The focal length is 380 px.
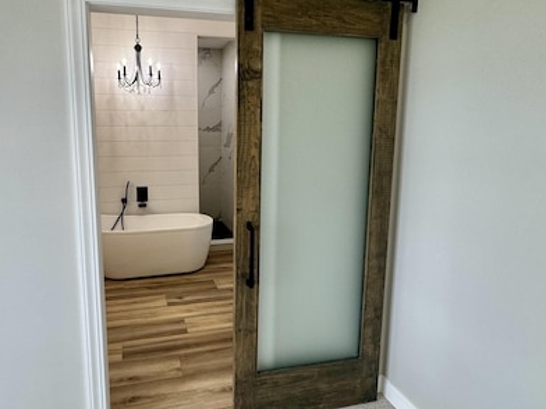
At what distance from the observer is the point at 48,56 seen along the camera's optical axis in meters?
1.40

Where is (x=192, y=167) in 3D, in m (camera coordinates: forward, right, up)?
(4.56, -1.02, 0.46)

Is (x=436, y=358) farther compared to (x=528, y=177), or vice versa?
(x=436, y=358)

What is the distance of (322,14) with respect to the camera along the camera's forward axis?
5.87 ft

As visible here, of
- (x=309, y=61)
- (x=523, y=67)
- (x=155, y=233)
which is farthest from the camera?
(x=155, y=233)

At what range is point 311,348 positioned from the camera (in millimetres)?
2222

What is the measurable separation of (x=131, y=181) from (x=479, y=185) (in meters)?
3.63

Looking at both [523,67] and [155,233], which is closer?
[523,67]

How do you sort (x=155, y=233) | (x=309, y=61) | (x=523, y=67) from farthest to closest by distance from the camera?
(x=155, y=233)
(x=309, y=61)
(x=523, y=67)

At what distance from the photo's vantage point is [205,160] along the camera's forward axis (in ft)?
17.7

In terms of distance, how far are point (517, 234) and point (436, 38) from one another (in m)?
0.94

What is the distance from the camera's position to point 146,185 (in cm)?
439

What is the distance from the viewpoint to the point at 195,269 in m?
4.07

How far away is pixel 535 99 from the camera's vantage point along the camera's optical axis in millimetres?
1504

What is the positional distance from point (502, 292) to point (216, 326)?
201 centimetres

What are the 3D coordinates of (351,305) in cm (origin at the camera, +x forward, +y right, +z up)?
(227, 41, -56)

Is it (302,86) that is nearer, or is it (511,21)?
(511,21)

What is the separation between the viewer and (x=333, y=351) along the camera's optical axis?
7.50 ft

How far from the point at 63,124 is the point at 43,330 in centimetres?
94

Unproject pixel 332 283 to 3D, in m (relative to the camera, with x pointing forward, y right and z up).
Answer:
(2.20, 0.30, -0.42)

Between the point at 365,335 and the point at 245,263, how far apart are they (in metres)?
0.86

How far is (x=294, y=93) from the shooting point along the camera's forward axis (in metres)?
1.87

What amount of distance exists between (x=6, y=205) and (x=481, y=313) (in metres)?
2.07
